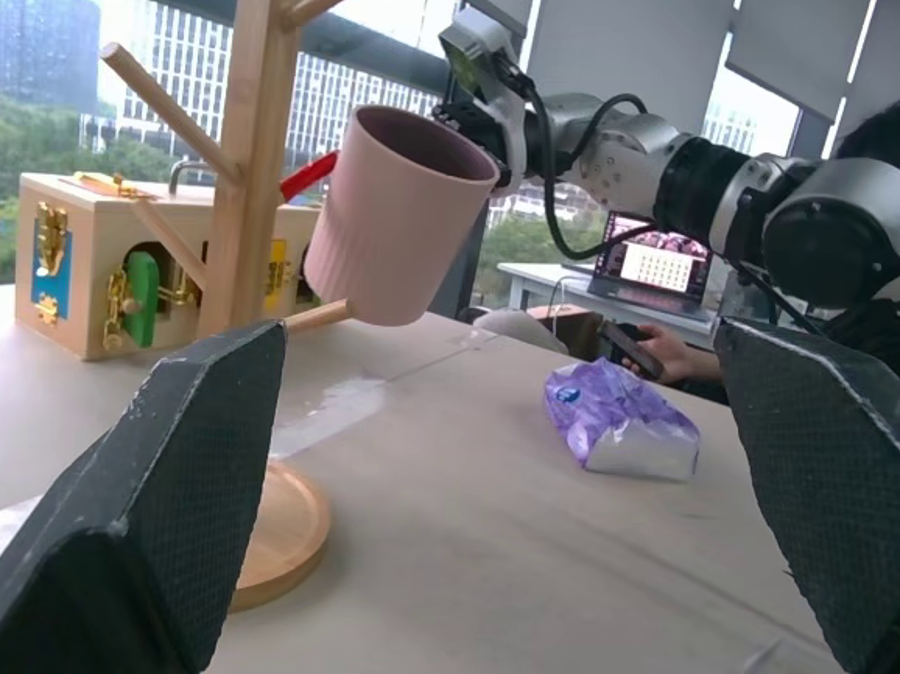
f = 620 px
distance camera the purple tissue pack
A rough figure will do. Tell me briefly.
0.46 meters or so.
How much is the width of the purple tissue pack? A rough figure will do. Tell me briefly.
0.11 meters, roughly.
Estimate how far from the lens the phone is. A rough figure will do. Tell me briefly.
Approximately 0.79 meters.
